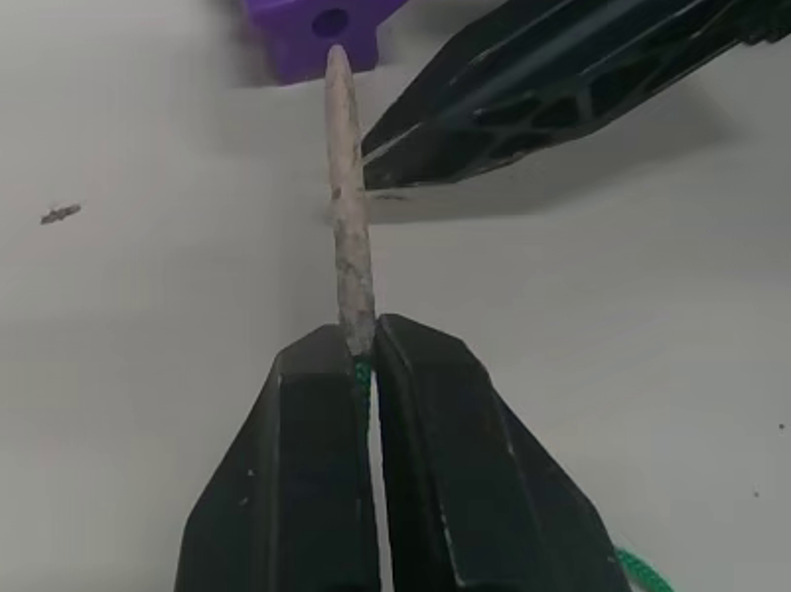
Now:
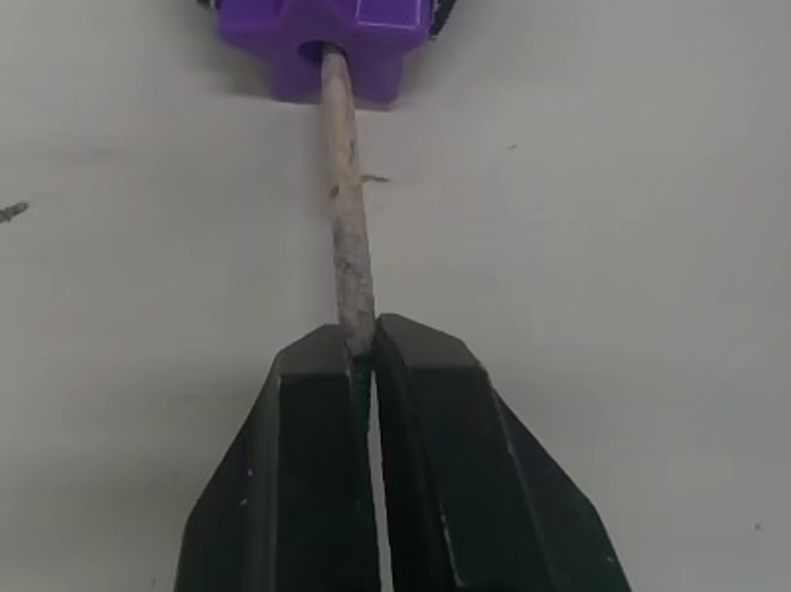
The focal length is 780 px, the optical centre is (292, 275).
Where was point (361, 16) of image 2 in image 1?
moved
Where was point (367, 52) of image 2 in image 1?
moved
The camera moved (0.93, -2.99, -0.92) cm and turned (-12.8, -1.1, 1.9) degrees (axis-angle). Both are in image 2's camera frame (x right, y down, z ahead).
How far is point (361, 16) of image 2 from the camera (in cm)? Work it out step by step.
Same point in image 1: it moved, so can't triangulate
Estimated depth ≈ 11.7 cm
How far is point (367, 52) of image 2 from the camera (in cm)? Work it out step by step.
Same point in image 1: it moved, so can't triangulate
Estimated depth ≈ 12.2 cm
